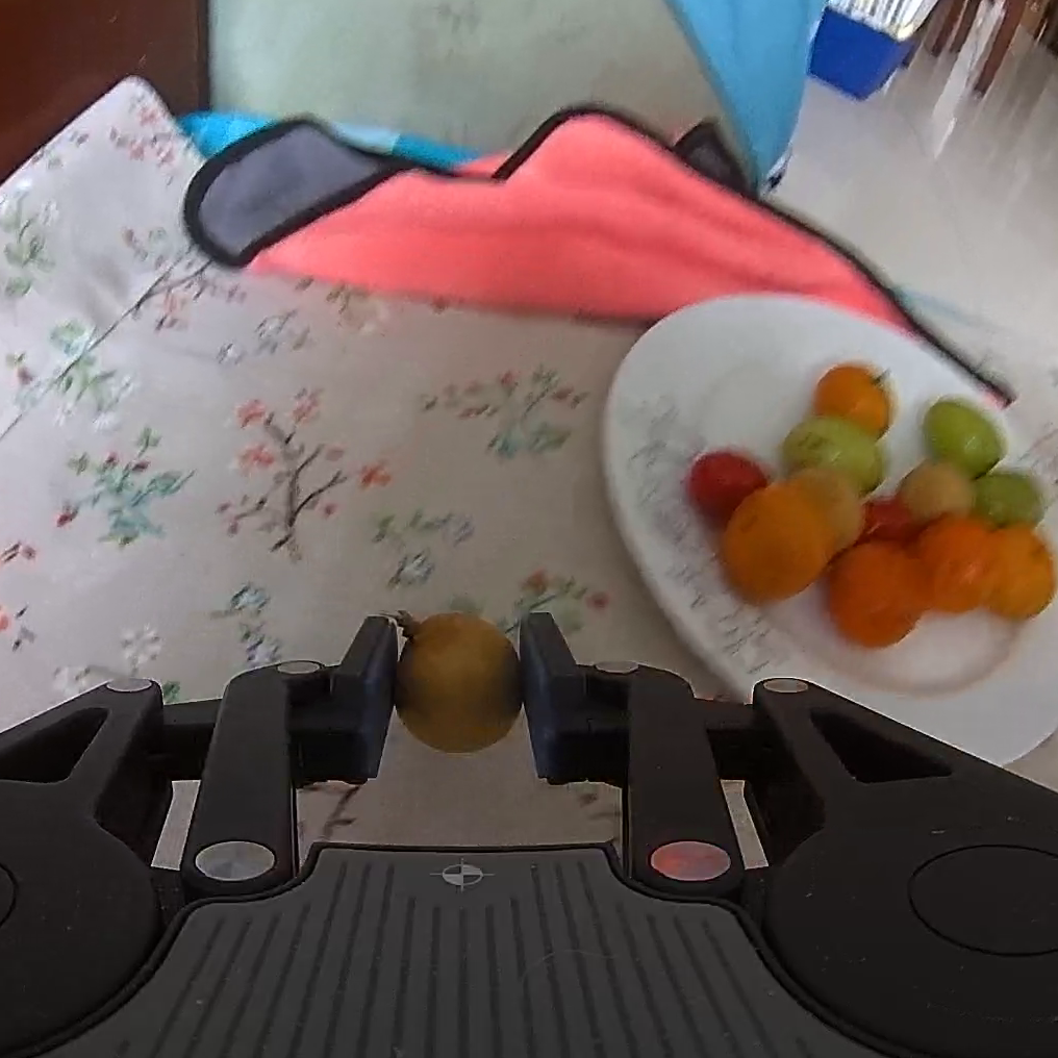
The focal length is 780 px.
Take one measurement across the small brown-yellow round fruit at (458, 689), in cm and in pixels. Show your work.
True span ≈ 2.5 cm
Endpoints: (458, 612), (458, 754)
Apparent span = 754 - 612 = 142 px
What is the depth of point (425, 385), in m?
0.263
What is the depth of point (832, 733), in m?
0.083
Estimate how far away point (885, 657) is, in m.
0.209
